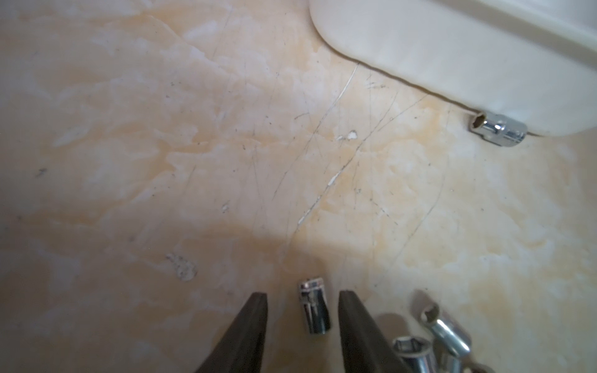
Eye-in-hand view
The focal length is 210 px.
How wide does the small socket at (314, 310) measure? Around 1.1 centimetres.
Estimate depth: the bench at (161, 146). Around 11.8 centimetres.
